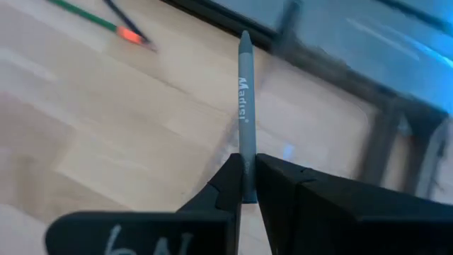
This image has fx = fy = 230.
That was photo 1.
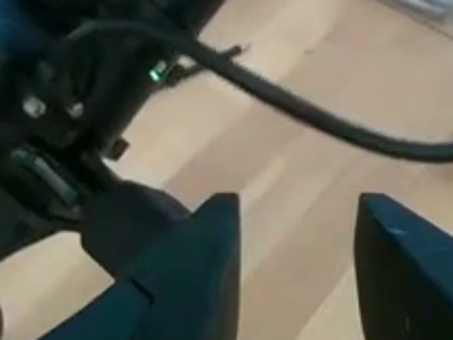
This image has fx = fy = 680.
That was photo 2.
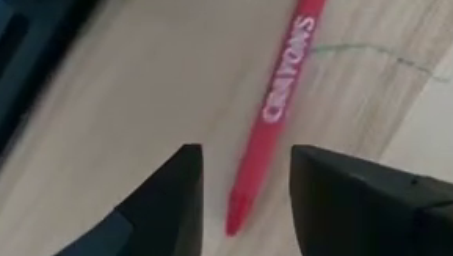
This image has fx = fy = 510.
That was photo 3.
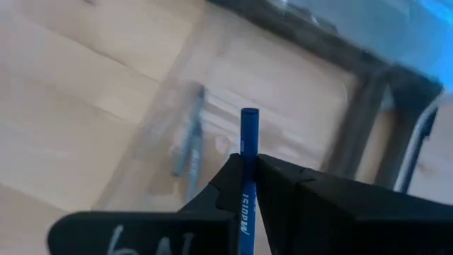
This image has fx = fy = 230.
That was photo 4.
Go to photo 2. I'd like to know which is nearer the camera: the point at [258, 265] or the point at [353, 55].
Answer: The point at [258, 265]
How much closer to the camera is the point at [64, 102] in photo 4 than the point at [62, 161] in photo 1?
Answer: 1.4 inches
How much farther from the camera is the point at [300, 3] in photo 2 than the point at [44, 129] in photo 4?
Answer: 16.7 inches
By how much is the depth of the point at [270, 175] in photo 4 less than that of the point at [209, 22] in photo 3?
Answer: 2.8 inches
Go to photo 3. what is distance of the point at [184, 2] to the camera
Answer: 6.0 inches
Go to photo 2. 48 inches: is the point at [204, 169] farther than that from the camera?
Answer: No
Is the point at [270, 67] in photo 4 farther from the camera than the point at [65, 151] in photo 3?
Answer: Yes
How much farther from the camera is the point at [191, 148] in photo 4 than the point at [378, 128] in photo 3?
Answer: 2.5 inches
